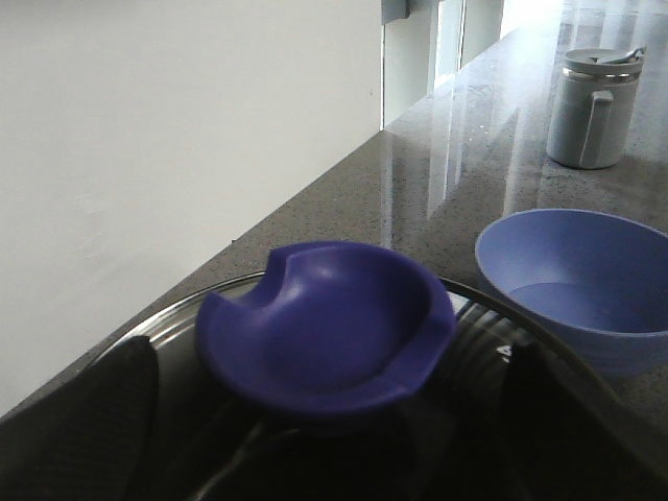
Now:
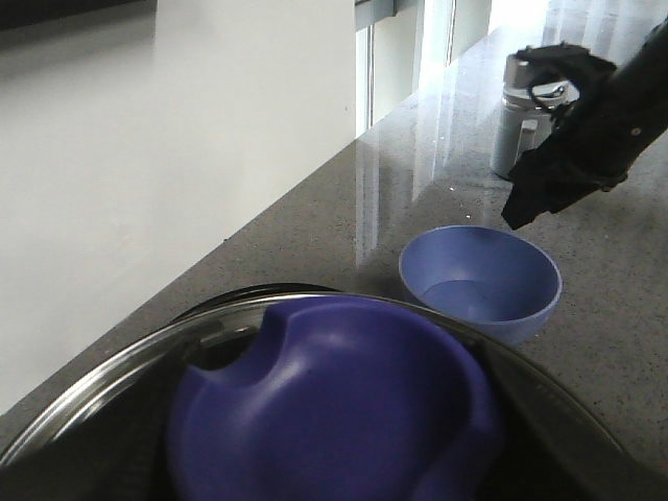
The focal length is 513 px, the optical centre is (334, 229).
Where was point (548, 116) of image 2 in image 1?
[623, 85]
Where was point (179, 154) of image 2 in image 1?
[172, 122]
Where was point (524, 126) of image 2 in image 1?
[597, 97]
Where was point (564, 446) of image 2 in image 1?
on the gripper
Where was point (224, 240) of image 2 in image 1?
[232, 242]
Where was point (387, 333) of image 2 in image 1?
moved
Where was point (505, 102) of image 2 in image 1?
[568, 72]
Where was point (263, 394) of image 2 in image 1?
moved
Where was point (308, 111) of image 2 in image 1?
[330, 88]
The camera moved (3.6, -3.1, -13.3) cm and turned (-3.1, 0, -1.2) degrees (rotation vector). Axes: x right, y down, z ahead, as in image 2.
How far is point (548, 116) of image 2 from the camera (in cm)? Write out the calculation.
Same point in image 1: (623, 85)
Lens distortion: small
Without the rotation = (623, 85) rotated by (3.1, 0, 1.2) degrees = (631, 61)
Shift in x = 631 - 548 = 83 px
Pixels from centre = 631 - 334 = 297 px
Depth = (focal length × move right - pixels from centre × move ahead) / shift = (513 × 3.6 - 297 × (-13.3)) / 83 = (1846.8 - (-3950.1)) / 83 = 5796.9 / 83 = 69.8 cm
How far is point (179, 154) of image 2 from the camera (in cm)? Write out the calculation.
Same point in image 1: (172, 122)
Lens distortion: small
Without the rotation = (172, 122) rotated by (3.1, 0, 1.2) degrees = (172, 89)
Shift in y = 89 - 154 = -65 px
Pixels from centre = 89 - 229 = -140 px
Depth = (focal length × move down - pixels from centre × move ahead) / shift = (513 × (-3.1) - (-140) × (-13.3)) / (-65) = (-1590.3 - 1862) / (-65) = -3452.3 / (-65) = 53.1 cm
